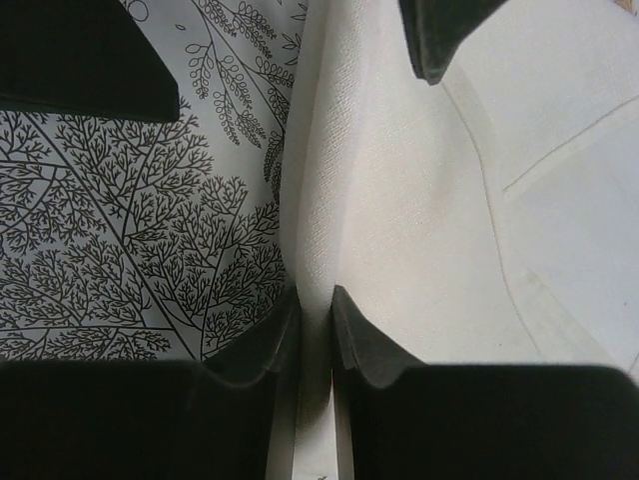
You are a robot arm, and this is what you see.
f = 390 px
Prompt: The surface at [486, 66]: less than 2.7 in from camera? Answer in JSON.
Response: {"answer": false}

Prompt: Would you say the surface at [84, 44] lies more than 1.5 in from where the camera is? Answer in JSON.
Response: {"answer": true}

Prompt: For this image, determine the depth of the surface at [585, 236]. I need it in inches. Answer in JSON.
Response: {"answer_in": 8.5}

